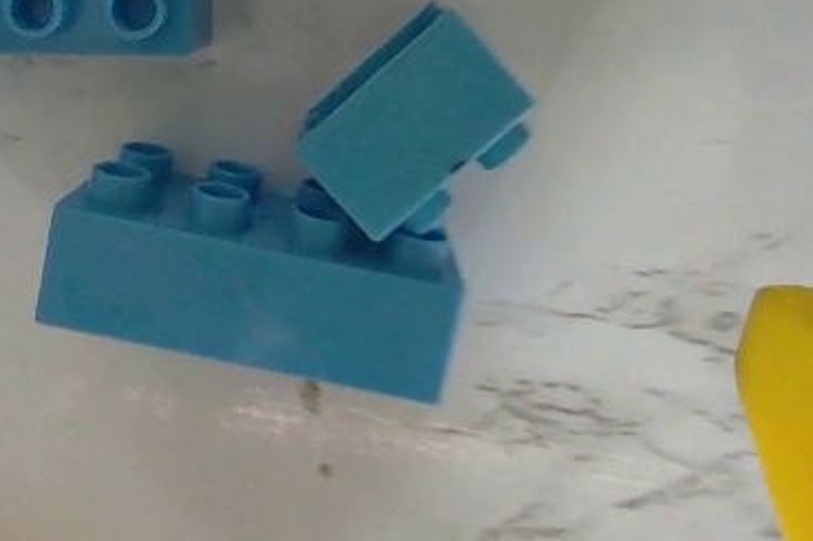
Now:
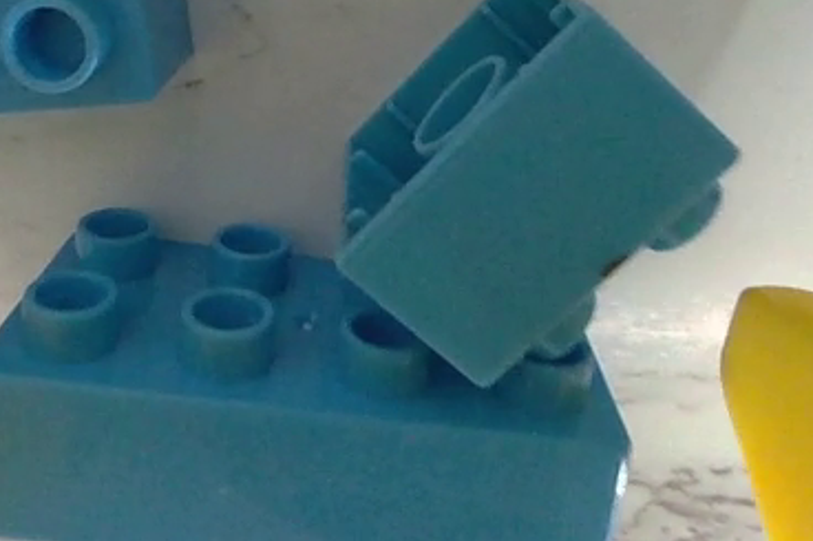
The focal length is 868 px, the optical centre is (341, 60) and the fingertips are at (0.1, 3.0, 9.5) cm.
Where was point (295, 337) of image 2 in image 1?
[260, 222]
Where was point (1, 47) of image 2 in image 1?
[105, 6]
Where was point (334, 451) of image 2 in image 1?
[282, 278]
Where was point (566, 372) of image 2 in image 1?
[429, 245]
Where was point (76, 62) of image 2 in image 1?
[148, 21]
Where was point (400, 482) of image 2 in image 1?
[321, 303]
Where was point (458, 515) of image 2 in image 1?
[355, 331]
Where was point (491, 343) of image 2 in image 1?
[382, 212]
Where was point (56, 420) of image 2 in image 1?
[103, 241]
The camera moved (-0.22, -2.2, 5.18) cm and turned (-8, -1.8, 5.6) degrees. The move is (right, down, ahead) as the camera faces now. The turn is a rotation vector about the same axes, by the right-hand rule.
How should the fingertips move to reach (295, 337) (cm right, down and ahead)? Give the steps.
Same point in image 1: (260, 222)
Lens distortion: small
Without the rotation = (260, 222) rotated by (8, 1.8, -5.6) degrees = (299, 105)
Parallax in y = 105 - 337 = -232 px
Pixels from centre = 105 - 60 = 45 px
Depth = (focal length * move down - pixels from centre * move ahead) / parallax = (868 * (-2.2) - 45 * 5.18) / (-232) = (-1909.6 - 233.1) / (-232) = -2142.7 / (-232) = 9.2 cm
Right of the camera = (x - centre x) * depth / focal length = (295 - 341) * 9.2 / 868 = -0.5 cm
Down from the camera = (y - centre y) * depth / focal length = (337 - 60) * 9.2 / 868 = 2.9 cm
Offset = (right, down, depth) - fingertips = (-0.5, 2.9, 9.2) - (0.1, 3.0, 9.5) = (-0.6, -0.1, -0.3) cm
Between the fingers? yes
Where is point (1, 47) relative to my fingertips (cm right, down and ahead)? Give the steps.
Same point in image 1: (105, 6)
Lens distortion: small
Without the rotation = (105, 6) rotated by (8, 1.8, -5.6) degrees = (120, -94)
Parallax in y = -94 - 47 = -141 px
Pixels from centre = -94 - 60 = -154 px
Depth = (focal length * move down - pixels from centre * move ahead) / parallax = (868 * (-2.2) - (-154) * 5.18) / (-141) = (-1909.6 - (-797.72)) / (-141) = -1111.88 / (-141) = 7.9 cm
Right of the camera = (x - centre x) * depth / focal length = (1 - 341) * 7.9 / 868 = -3.1 cm
Down from the camera = (y - centre y) * depth / focal length = (47 - 60) * 7.9 / 868 = -0.1 cm
Offset = (right, down, depth) - fingertips = (-3.1, -0.1, 7.9) - (0.1, 3.0, 9.5) = (-3.2, -3.1, -1.6) cm
Between the fingers? no
